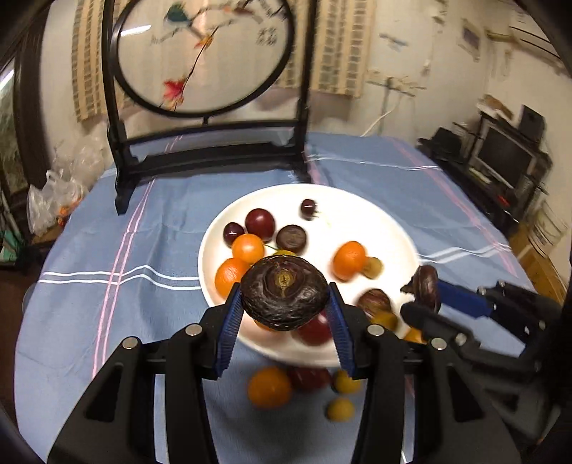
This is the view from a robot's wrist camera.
pixel (250, 58) distance from viewpoint: 26.5 inches
pixel (317, 225) distance from viewpoint: 12.0 inches
pixel (270, 422) distance from viewpoint: 5.3 inches
pixel (461, 170) distance from viewpoint: 33.0 inches
pixel (158, 102) distance from viewpoint: 10.3 inches
